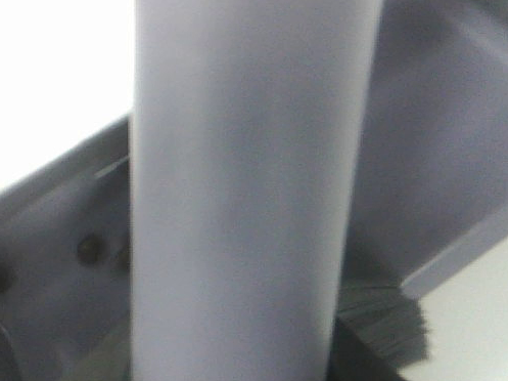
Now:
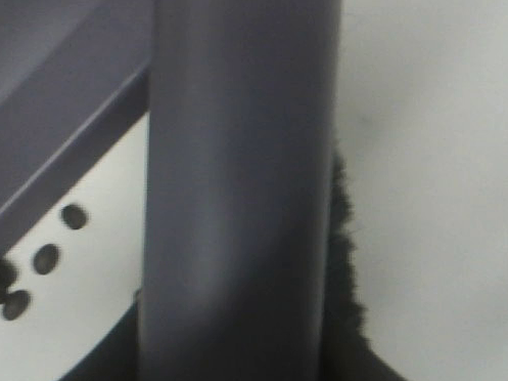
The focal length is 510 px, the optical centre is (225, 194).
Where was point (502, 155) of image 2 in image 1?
out of view
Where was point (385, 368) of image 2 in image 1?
on the gripper
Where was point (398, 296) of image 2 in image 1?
out of view
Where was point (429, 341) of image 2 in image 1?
out of view
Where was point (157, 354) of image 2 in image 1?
on the gripper
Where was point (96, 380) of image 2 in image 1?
on the gripper
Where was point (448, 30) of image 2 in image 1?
out of view
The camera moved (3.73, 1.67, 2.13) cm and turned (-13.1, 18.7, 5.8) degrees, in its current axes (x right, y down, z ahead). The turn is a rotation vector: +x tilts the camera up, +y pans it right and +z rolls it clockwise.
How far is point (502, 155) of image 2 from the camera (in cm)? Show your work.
In image 1: out of view, so can't triangulate
Depth by eye: about 16.5 cm
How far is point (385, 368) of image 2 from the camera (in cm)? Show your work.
In image 1: it moves with the camera, so can't triangulate
Depth by eye: about 8.5 cm
